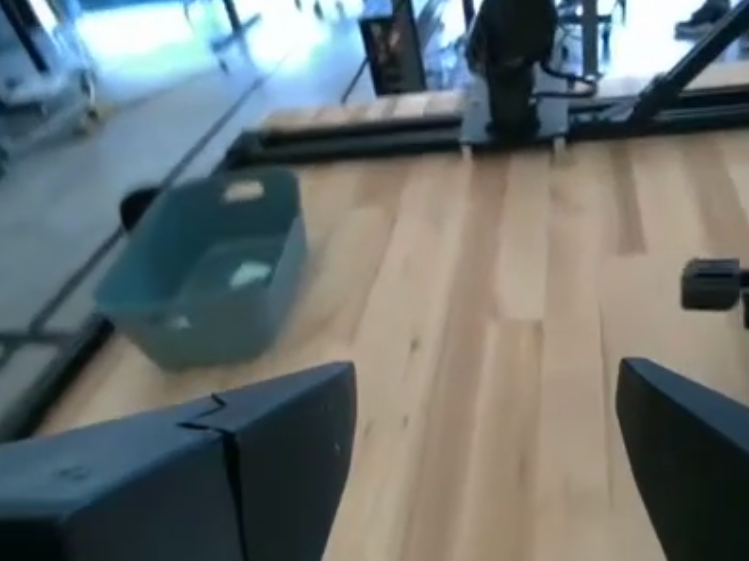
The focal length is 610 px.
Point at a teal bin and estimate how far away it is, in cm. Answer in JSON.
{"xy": [202, 278], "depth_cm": 61.5}
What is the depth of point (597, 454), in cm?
38.8
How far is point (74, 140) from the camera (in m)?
3.518
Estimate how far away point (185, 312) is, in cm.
46.6
